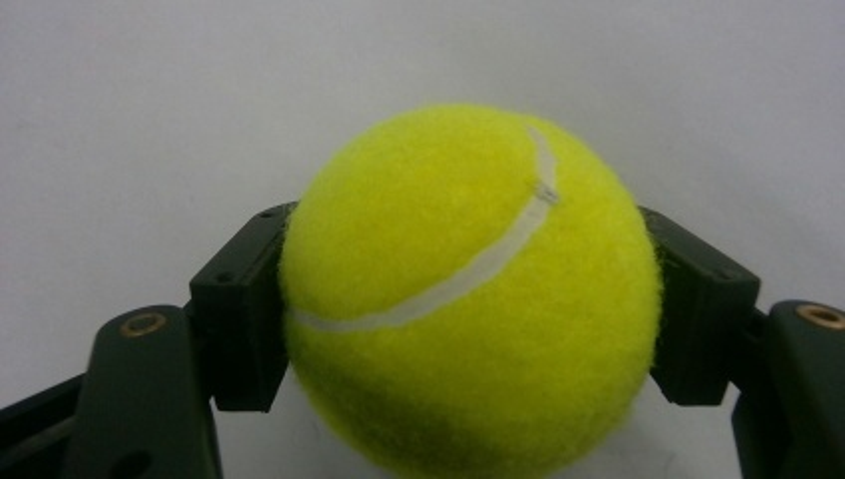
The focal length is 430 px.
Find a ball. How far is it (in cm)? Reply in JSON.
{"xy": [467, 268], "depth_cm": 6.3}
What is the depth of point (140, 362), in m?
0.061
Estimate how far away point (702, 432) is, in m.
0.115
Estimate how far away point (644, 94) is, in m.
0.132
